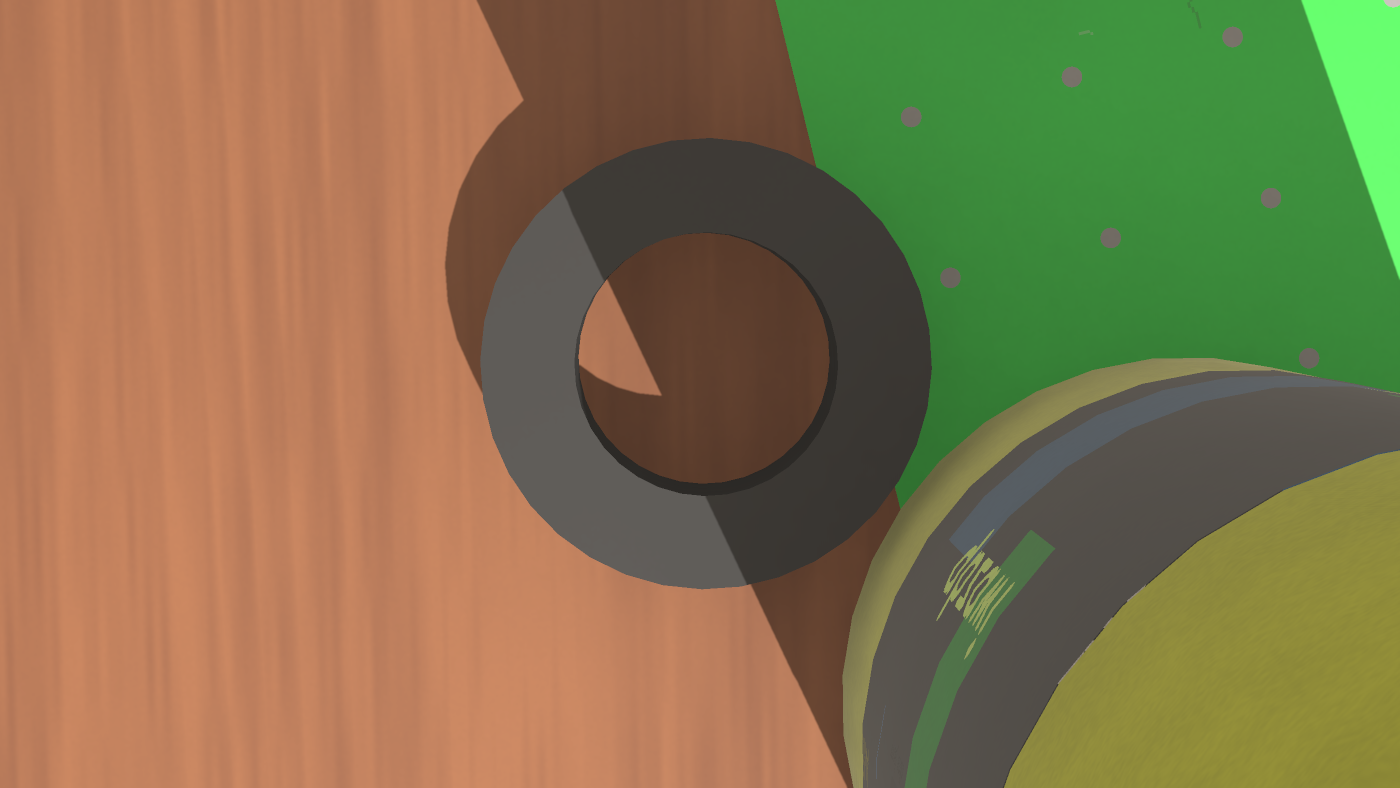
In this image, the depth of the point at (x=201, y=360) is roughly 388 mm.
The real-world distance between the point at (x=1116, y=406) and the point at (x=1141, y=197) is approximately 60 mm.
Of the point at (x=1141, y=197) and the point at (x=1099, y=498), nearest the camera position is the point at (x=1099, y=498).
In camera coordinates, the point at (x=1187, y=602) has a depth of 220 mm.
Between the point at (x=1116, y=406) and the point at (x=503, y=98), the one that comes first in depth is the point at (x=1116, y=406).
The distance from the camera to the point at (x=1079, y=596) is 251 mm.
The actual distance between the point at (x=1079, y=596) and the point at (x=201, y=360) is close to 168 mm.
